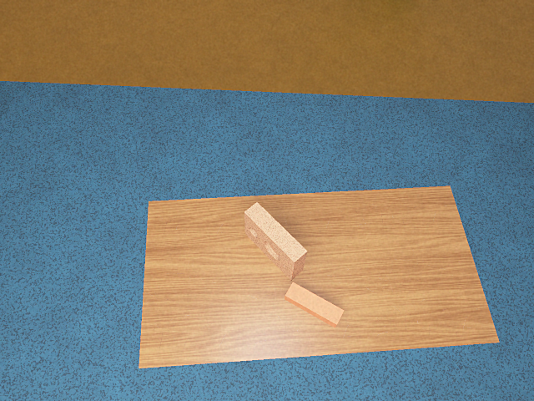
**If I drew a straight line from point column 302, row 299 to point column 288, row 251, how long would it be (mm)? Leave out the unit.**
82

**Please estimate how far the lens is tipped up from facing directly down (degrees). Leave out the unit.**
30

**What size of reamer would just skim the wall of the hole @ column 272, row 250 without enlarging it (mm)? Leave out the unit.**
37

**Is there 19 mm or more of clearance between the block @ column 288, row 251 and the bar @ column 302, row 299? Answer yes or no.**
no

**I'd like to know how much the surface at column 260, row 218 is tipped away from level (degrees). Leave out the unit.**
0

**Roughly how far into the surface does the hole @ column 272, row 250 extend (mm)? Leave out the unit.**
8

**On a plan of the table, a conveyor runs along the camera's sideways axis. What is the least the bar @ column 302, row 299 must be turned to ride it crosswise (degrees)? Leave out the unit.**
62

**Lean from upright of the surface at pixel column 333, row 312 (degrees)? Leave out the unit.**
90

